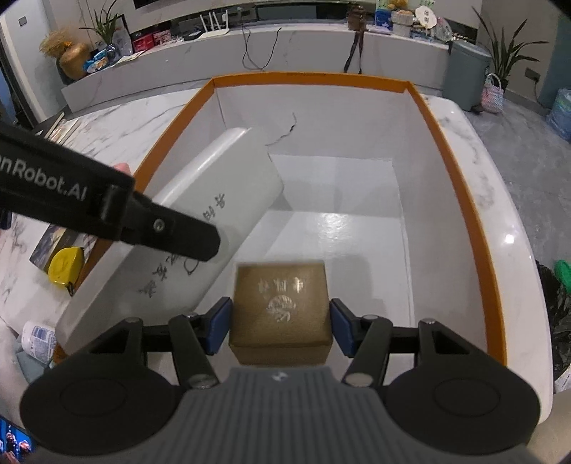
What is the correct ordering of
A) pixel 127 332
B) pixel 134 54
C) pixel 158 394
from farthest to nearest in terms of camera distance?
1. pixel 134 54
2. pixel 127 332
3. pixel 158 394

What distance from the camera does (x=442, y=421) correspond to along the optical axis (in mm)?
34

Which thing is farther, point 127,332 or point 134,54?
point 134,54

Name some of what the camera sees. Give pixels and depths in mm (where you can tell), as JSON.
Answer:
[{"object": "small gold box", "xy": [282, 304], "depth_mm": 121}, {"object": "orange-rimmed bin", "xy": [461, 179]}, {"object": "flat white case", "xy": [200, 215]}]

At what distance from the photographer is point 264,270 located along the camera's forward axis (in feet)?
0.434

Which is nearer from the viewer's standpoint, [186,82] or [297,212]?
[297,212]

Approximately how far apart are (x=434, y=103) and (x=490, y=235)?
0.281 meters

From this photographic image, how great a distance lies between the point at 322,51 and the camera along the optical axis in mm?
1194

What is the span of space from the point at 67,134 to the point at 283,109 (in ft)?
1.868

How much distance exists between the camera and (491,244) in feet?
0.654

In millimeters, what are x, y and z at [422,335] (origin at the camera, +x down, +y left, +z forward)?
(32, -50, 72)

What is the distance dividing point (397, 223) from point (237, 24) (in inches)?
64.42

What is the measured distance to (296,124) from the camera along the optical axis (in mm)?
266

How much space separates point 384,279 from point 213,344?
0.162m

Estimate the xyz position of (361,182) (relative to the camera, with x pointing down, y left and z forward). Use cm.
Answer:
(-6.2, -9.4, 26.1)

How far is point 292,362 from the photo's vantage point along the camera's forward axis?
4.84 inches

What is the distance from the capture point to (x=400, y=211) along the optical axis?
0.235 metres

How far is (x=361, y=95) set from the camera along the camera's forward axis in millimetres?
227
